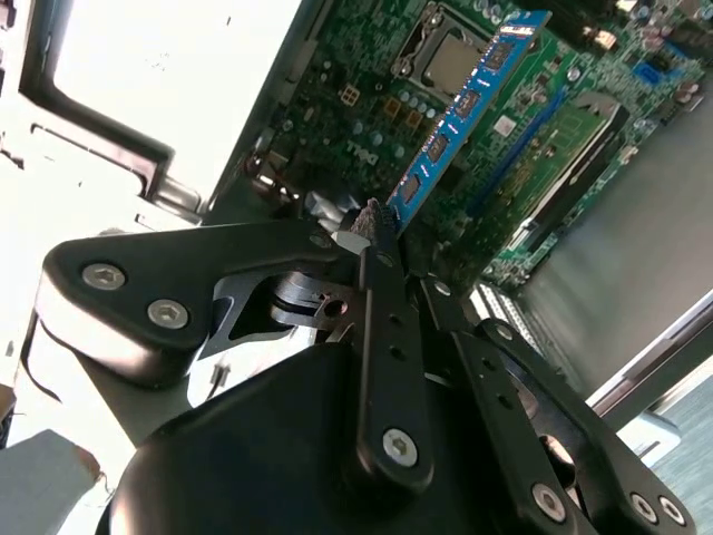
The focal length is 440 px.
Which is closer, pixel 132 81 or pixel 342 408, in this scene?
pixel 342 408

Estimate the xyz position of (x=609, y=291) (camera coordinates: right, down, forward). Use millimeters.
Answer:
(178, 19, 306)

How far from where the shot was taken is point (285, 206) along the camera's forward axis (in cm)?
27.4

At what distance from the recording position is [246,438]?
0.210ft

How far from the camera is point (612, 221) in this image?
33.0 cm

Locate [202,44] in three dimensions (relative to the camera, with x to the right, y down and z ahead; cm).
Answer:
(-5.8, -8.4, 16.7)

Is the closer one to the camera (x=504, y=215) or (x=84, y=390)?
(x=84, y=390)

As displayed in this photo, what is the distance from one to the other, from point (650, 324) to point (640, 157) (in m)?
0.138

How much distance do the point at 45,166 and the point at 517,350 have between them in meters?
0.188

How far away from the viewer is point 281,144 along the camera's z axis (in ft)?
1.063

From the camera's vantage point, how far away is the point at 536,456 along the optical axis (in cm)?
7.7

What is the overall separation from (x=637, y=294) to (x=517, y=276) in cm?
10.9

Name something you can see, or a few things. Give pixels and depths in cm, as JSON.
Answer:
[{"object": "green motherboard", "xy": [390, 100], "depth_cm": 30.6}, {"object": "ram", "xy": [468, 106], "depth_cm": 14.9}]

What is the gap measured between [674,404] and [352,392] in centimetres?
54.4

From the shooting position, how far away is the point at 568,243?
0.362m

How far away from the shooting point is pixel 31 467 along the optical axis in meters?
0.944

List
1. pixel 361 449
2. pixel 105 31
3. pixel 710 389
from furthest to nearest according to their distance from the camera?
pixel 710 389, pixel 105 31, pixel 361 449

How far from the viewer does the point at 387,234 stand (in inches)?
5.72
